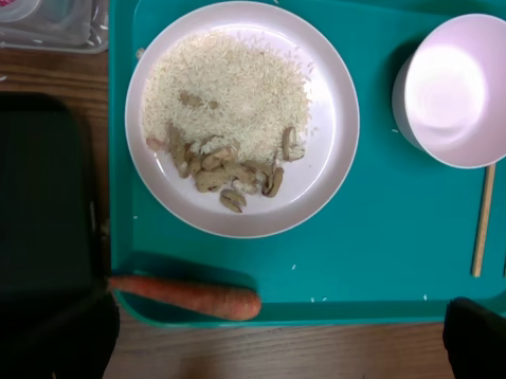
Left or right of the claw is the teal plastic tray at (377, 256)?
Right.
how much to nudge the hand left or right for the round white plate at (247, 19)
2.8cm left.
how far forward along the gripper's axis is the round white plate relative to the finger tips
22.8cm.
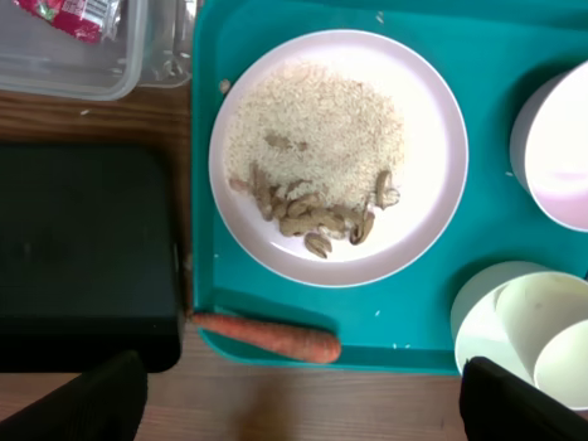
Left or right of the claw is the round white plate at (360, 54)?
Right.
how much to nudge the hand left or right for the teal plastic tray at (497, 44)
13.6cm right.
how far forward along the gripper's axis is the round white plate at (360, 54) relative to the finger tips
23.0cm.
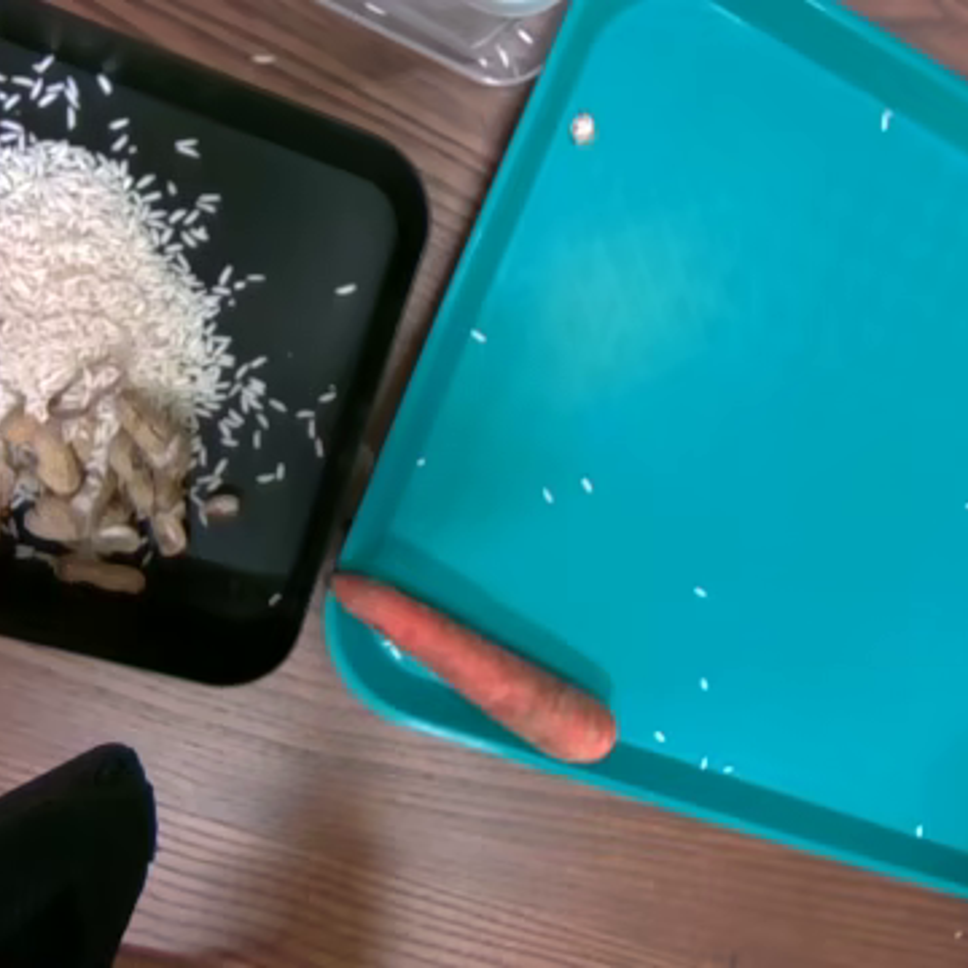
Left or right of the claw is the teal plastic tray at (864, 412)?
Right.
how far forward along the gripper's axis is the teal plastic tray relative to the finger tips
25.7cm.
